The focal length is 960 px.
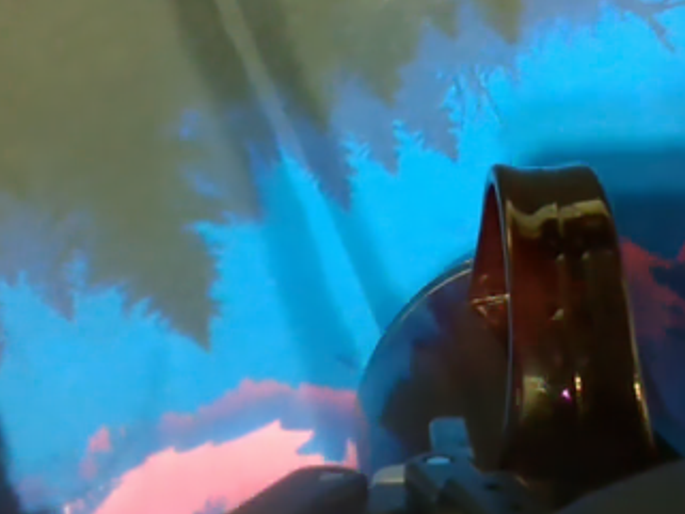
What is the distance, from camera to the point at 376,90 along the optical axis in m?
0.376

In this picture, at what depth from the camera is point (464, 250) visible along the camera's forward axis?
0.388m

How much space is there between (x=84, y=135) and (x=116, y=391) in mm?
108

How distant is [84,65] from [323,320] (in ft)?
0.458

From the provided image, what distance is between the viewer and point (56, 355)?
413mm

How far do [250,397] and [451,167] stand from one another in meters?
0.128

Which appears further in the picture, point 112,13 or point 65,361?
point 65,361

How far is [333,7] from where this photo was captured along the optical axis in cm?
36.9

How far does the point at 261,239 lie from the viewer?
1.292 ft

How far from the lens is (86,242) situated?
401 millimetres

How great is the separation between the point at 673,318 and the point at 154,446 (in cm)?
22.2

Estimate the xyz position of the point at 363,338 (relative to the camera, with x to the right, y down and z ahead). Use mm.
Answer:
(9, 33, 400)

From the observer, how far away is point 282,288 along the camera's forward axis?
398 mm

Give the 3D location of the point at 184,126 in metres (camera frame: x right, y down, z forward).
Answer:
(-0.063, -0.052, 0.385)

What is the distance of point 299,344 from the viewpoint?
40.2 centimetres

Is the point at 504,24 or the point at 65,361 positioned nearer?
the point at 504,24
